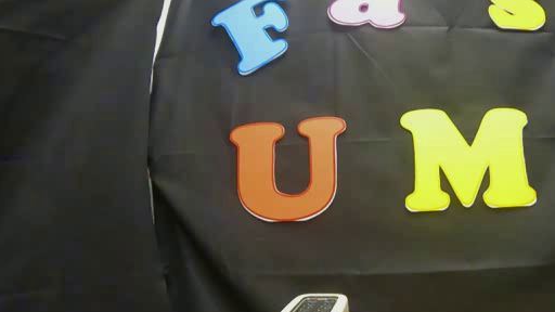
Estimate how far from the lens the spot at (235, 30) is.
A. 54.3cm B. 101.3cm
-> B
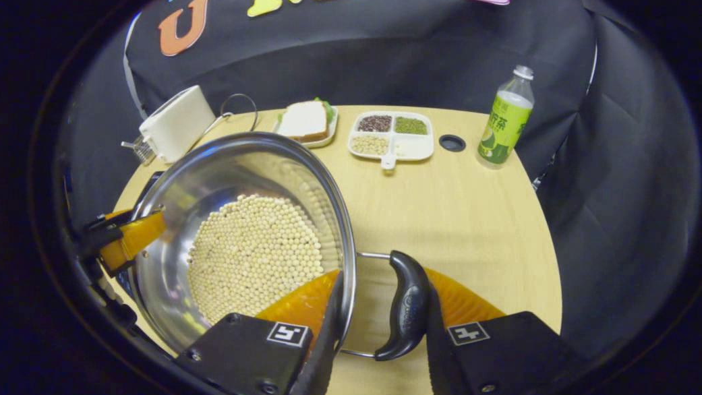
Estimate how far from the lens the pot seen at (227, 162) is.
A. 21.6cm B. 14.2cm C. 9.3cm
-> A
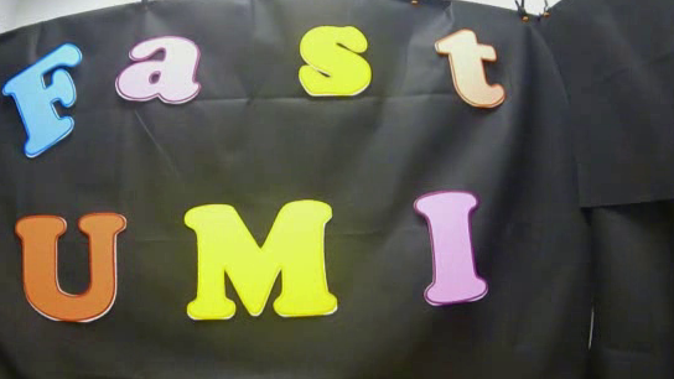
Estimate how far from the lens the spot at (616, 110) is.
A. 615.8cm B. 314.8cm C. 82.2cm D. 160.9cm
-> C
